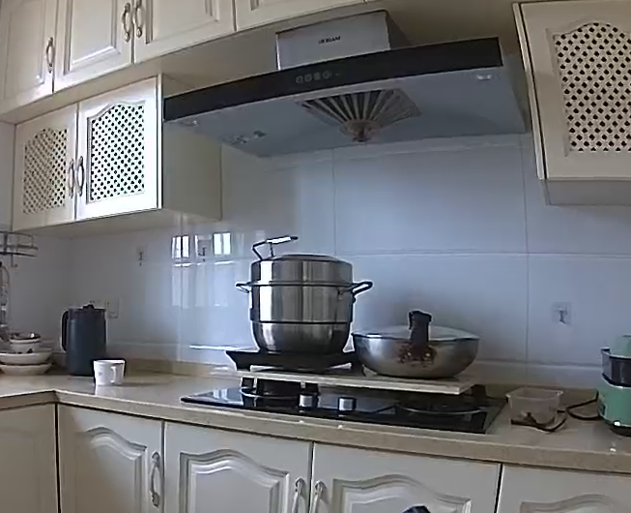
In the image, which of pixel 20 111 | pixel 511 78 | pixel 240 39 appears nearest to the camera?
pixel 511 78

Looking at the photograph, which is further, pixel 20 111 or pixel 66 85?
pixel 20 111

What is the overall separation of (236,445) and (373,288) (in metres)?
0.692

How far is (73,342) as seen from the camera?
75.29 inches

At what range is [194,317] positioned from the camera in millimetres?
2082

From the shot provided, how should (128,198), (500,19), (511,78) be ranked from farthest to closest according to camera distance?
(128,198)
(500,19)
(511,78)

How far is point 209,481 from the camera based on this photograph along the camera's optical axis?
4.329ft

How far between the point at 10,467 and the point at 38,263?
1.010 m

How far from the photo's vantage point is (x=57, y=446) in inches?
60.68

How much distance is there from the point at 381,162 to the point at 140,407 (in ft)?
3.309

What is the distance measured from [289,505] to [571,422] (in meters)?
0.665

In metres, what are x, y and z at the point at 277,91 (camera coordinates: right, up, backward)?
(-0.076, 0.398, -1.412)

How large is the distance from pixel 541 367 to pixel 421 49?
88.1cm

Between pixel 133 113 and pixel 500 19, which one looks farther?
pixel 133 113

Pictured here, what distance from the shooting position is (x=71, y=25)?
1.850 m

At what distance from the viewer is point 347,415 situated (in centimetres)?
128.4

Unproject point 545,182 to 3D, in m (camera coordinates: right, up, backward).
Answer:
(0.546, 0.183, -1.324)

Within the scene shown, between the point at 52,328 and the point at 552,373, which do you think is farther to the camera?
the point at 52,328

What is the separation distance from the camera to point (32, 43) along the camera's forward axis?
6.372ft

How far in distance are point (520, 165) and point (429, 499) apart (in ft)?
3.181

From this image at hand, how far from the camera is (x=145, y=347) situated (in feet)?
7.139

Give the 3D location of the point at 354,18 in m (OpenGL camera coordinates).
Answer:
(0.128, 0.607, -1.459)

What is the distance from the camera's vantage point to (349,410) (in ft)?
4.307
